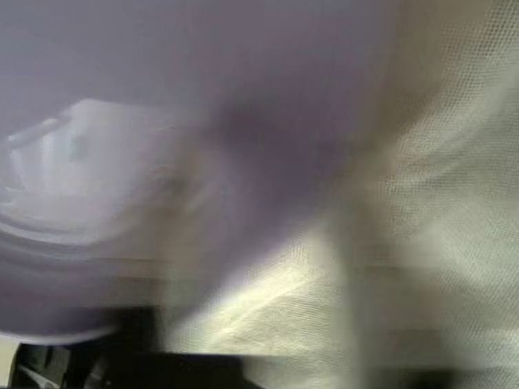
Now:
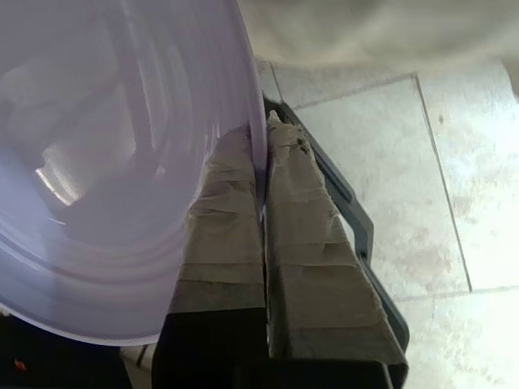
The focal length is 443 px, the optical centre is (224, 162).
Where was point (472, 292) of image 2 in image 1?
out of view
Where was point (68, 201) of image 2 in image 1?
out of view
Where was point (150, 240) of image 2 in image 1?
out of view
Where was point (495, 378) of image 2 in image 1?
out of view
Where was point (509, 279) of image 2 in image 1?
out of view
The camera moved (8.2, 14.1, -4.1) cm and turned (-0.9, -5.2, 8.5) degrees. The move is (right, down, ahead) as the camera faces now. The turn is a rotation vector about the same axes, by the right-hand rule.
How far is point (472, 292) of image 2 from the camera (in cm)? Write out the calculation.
Match in image 1: out of view, so can't triangulate
Estimated depth ≈ 67.4 cm
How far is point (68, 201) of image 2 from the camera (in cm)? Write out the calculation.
Match in image 1: out of view, so can't triangulate
Estimated depth ≈ 21.5 cm
